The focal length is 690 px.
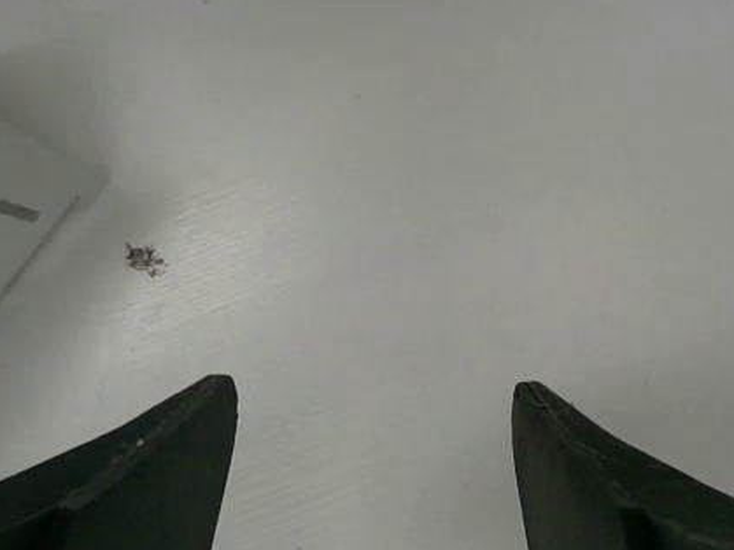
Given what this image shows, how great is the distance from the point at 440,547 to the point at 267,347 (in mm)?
136

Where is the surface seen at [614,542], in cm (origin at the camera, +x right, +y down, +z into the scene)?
(2.9, 3.1, 7.7)

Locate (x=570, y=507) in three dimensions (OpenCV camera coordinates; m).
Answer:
(0.029, 0.033, 0.096)

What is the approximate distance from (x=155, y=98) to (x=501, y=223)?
191mm

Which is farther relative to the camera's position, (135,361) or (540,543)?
(135,361)

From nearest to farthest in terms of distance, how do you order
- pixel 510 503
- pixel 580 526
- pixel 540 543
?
pixel 580 526 → pixel 540 543 → pixel 510 503

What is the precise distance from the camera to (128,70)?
364mm

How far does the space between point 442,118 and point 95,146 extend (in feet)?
0.590

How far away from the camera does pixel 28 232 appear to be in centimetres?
32.4

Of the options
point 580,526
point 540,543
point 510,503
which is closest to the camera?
point 580,526

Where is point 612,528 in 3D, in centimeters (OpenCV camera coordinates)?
(2.9, 3.0, 7.7)

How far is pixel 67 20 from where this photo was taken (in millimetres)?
367

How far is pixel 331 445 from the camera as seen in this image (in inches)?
13.70

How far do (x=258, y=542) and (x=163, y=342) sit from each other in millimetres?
113

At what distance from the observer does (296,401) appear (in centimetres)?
35.0

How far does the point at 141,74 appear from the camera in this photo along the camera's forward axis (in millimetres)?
364

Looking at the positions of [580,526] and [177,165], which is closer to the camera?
[580,526]

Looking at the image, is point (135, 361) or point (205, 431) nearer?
point (205, 431)

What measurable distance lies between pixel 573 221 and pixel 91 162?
0.251m

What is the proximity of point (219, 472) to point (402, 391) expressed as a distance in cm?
22.1

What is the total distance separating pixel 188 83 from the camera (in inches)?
14.29

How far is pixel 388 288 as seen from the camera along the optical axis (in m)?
0.353

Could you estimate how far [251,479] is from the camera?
34.8 cm
